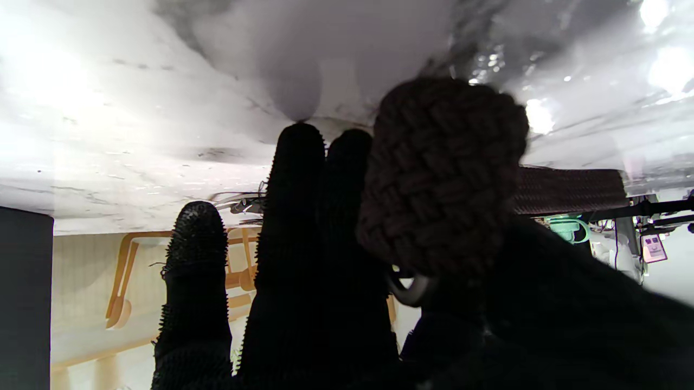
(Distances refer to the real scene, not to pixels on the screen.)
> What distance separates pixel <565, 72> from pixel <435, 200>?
about 2 in
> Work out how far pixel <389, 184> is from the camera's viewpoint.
about 3 in
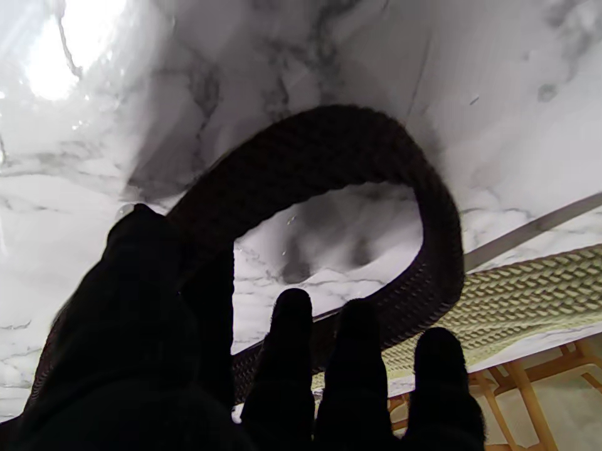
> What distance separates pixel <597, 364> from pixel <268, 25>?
about 28 in
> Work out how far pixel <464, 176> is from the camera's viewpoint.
about 6 in
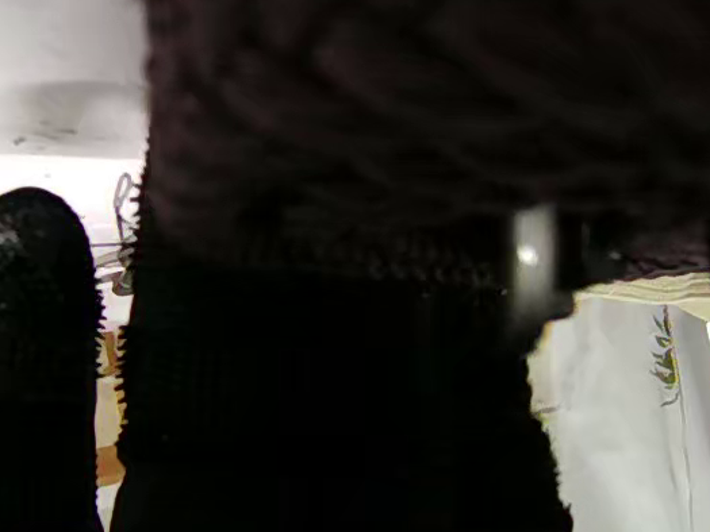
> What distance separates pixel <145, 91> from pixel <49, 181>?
about 2 in
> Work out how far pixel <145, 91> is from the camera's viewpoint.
about 4 in
